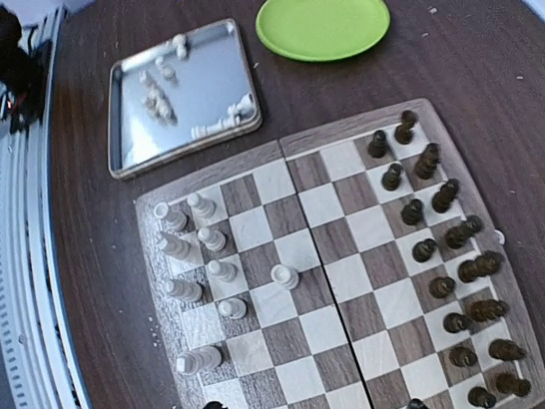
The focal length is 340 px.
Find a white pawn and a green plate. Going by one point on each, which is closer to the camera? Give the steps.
White pawn: pixel (284, 274), depth ≈ 24.4 cm
Green plate: pixel (308, 30), depth ≈ 33.9 cm
Comparison: 24.4 < 33.9
Closer to the camera: white pawn
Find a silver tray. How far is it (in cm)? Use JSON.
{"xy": [214, 77], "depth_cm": 33.7}
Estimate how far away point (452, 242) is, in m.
0.243
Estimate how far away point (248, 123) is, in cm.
30.2
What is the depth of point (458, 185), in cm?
21.9
